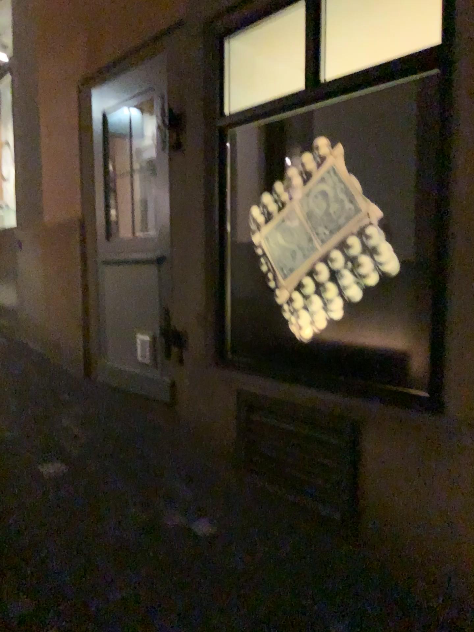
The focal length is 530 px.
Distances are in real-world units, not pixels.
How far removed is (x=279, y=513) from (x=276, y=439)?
302 mm

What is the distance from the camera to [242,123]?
2434 mm

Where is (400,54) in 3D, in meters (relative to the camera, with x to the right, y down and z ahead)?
(0.80, -1.24, 2.56)

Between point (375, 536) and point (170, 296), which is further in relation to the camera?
point (170, 296)

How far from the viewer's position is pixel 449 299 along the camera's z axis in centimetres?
172

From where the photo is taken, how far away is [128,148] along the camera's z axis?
3.25 m

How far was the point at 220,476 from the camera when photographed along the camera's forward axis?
252 cm

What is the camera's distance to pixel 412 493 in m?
1.78

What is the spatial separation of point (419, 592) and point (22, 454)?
193cm

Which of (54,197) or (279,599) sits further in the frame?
(54,197)

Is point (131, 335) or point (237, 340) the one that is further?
point (131, 335)

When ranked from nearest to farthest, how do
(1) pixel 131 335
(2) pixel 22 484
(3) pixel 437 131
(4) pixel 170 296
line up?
(3) pixel 437 131 < (2) pixel 22 484 < (4) pixel 170 296 < (1) pixel 131 335

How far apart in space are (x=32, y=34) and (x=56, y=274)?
1.92 meters

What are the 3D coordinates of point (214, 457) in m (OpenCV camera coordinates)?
(-0.10, 0.73, 2.60)

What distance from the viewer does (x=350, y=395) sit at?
206cm

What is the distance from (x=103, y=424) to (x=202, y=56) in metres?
2.06

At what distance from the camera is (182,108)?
9.01 feet

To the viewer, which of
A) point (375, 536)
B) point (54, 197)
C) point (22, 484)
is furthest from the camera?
point (54, 197)

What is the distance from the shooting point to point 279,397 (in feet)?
7.38

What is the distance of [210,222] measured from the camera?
2623mm

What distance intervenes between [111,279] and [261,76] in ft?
5.17

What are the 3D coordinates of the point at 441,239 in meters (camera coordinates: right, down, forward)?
(0.68, -0.23, 1.74)

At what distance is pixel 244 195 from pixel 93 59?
1693 mm
